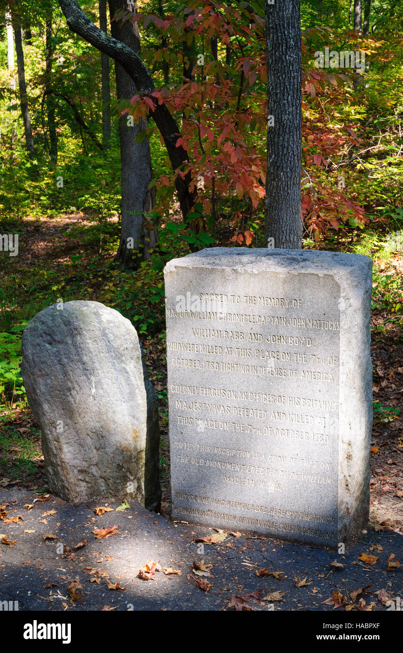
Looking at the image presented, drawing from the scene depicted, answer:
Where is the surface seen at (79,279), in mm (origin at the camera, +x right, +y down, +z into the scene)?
(-2567, -988, 11594)

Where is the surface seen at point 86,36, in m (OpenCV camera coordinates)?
(-1.35, -3.39, 6.48)

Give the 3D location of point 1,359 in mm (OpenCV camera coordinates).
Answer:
(-2498, 413, 6914)

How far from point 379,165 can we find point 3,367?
6.79 meters

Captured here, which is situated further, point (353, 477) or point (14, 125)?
point (14, 125)

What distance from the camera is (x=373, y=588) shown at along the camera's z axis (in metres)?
3.33

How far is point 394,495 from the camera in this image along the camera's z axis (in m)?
4.73

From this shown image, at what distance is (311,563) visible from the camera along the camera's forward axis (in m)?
3.64

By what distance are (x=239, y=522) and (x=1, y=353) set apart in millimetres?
4254

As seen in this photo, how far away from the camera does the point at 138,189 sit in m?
10.8

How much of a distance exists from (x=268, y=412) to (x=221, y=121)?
3710mm

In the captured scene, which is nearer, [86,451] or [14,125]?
[86,451]

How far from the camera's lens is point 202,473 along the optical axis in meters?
4.14

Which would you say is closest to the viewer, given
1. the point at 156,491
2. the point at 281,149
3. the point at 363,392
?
the point at 363,392

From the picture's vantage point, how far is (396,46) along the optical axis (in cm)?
991

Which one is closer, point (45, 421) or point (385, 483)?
point (45, 421)

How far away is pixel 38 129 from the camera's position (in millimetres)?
24969

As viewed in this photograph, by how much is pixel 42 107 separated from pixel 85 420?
2019cm

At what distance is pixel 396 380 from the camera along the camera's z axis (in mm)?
6316

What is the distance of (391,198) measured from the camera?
354 inches

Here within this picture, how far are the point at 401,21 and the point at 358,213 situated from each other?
328 inches

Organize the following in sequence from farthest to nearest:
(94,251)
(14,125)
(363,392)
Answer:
(14,125), (94,251), (363,392)

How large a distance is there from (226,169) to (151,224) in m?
2.73
